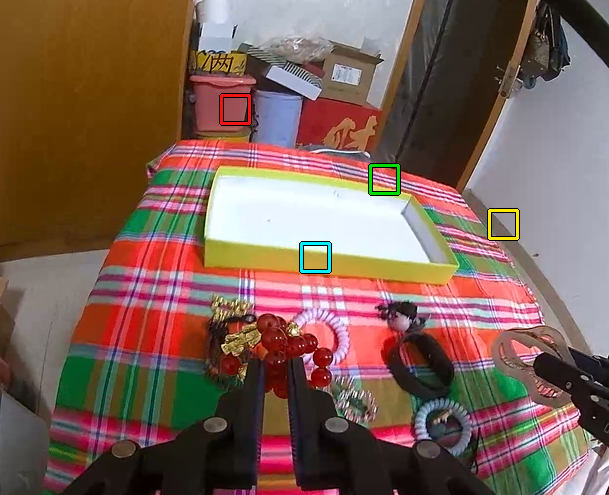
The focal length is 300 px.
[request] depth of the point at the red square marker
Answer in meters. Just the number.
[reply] 0.958
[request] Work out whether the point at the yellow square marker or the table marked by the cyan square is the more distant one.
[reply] point at the yellow square marker
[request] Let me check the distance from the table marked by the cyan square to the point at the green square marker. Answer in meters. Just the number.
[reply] 0.318
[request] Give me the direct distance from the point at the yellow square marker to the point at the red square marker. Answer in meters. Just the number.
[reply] 1.818
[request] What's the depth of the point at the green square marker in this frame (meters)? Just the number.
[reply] 0.530
